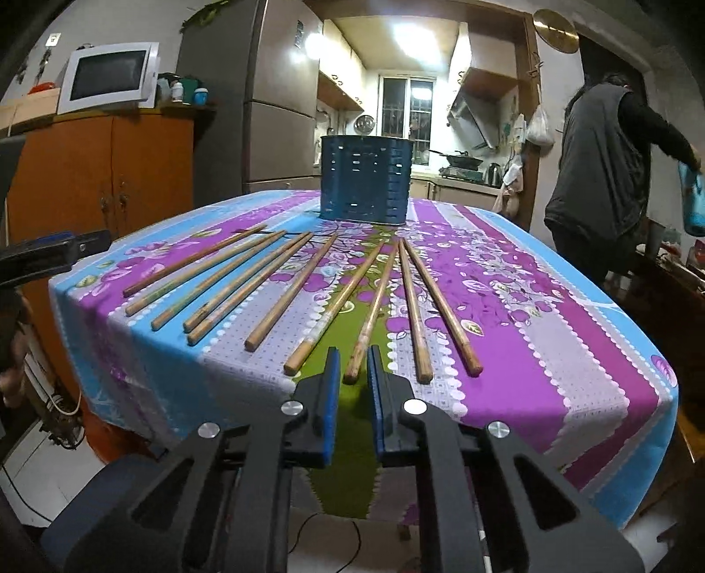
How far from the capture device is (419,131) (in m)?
3.217

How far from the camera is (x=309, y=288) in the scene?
0.684 ft

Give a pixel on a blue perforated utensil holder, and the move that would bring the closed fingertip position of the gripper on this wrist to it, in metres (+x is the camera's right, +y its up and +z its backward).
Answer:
[365, 179], offset (0.017, 0.209, -0.261)

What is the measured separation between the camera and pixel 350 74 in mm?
2262

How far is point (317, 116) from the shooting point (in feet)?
8.506

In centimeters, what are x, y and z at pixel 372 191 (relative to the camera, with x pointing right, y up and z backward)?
(2.8, 15.4, -39.7)

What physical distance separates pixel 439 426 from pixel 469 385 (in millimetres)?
63

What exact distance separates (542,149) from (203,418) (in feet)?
5.845

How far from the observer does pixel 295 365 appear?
0.125 meters

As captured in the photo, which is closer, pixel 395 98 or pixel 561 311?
pixel 561 311

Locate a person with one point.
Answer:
(607, 176)

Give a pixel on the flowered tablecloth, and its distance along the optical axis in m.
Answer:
[550, 335], 0.160 m

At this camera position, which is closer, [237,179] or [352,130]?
[237,179]

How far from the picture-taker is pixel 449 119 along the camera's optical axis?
2827 millimetres

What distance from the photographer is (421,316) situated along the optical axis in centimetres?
18.0

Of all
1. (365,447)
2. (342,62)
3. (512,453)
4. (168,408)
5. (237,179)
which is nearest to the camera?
(512,453)

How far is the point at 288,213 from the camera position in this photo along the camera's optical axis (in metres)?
0.478

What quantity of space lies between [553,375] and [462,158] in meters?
2.424

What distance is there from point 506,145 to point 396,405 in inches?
90.76

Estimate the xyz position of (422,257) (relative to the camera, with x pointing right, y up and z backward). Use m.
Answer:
(0.075, 0.038, -0.289)
